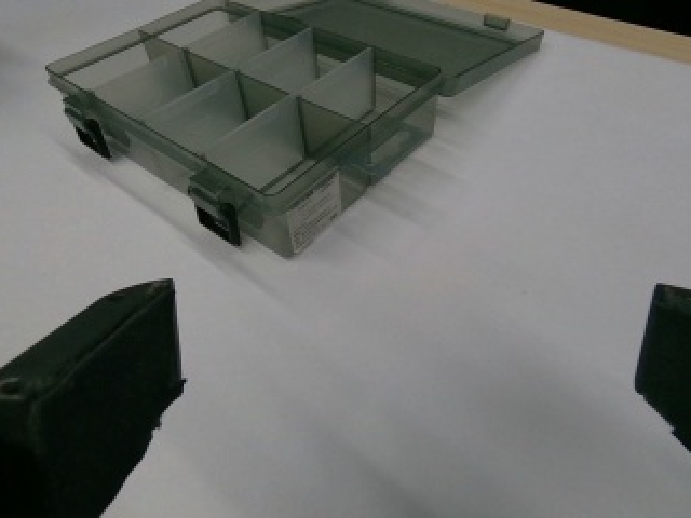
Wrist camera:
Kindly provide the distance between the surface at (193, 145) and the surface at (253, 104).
4.2 centimeters.
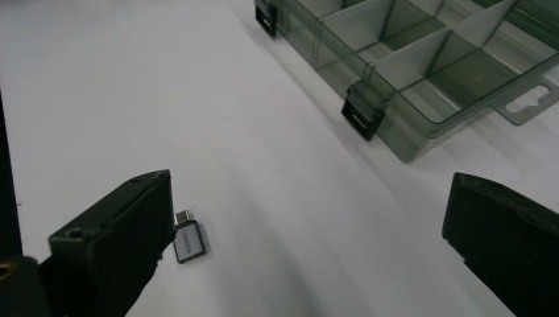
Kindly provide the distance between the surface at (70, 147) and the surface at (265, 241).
14.4 centimeters.
